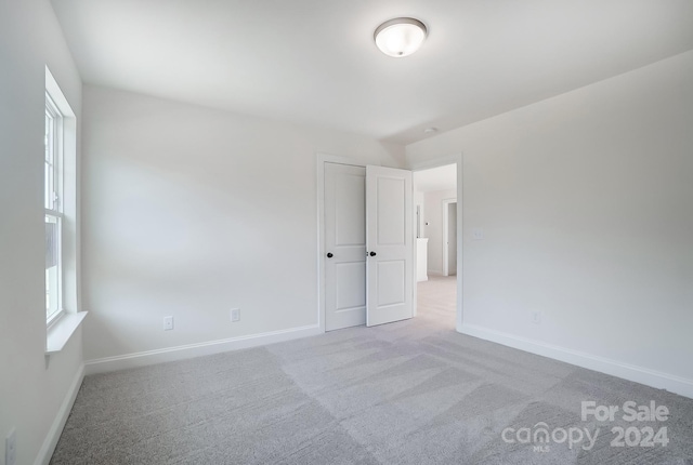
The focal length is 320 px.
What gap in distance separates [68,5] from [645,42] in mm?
3486

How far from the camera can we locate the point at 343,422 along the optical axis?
1.98 meters

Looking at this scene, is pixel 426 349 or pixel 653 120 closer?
pixel 653 120

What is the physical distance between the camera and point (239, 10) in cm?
180

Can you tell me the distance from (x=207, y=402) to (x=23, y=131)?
187 centimetres

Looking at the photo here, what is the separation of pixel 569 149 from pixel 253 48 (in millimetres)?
2724

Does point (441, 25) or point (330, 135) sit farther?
point (330, 135)

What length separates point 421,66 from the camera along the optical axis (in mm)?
2398

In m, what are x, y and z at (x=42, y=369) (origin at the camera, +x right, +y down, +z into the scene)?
(-1.52, 0.68, 1.62)

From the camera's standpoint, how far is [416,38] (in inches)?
77.6

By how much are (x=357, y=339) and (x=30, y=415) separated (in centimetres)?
265

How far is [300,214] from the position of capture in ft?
12.1

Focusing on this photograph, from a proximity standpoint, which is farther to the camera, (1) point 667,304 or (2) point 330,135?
(2) point 330,135

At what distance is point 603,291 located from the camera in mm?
2672

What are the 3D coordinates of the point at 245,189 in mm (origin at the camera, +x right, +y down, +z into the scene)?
(-1043, -441, 3336)

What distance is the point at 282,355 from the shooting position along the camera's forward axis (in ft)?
10.2

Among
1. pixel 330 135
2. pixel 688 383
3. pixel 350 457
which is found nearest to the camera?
pixel 350 457

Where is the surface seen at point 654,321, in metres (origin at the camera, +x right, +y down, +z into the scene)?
(2.30, 0.67, 2.42)

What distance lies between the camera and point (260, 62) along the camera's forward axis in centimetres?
234

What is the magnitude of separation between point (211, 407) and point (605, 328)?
10.2 ft

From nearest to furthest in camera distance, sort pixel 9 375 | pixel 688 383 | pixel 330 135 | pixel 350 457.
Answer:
pixel 9 375
pixel 350 457
pixel 688 383
pixel 330 135

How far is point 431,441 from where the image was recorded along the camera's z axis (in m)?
1.79

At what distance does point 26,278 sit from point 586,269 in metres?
3.72
